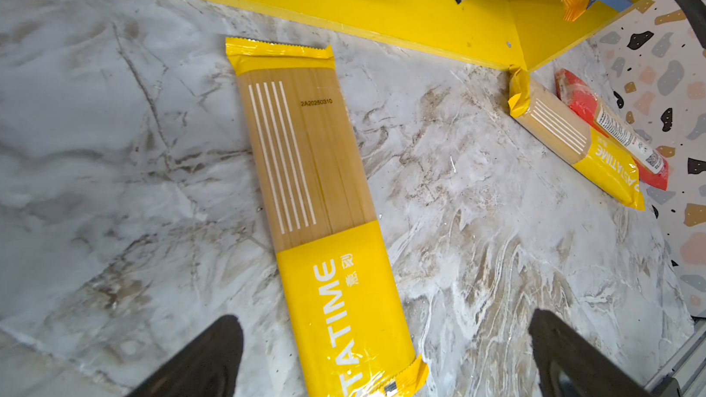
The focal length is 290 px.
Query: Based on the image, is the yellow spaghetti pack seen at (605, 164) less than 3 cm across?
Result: no
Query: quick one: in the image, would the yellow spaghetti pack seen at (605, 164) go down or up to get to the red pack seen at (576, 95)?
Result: up
